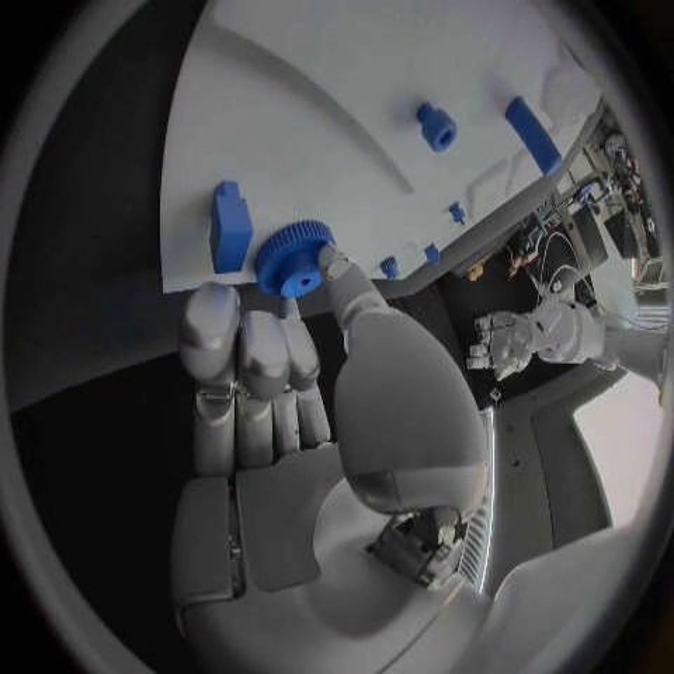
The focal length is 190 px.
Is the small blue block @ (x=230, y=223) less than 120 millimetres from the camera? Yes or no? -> Yes
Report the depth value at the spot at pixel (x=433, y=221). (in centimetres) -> 18.5
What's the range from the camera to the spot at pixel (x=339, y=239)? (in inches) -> 5.7
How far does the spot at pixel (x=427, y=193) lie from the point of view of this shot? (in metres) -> 0.129
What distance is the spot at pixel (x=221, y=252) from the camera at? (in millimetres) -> 61
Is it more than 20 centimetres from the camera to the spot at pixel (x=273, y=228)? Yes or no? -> No
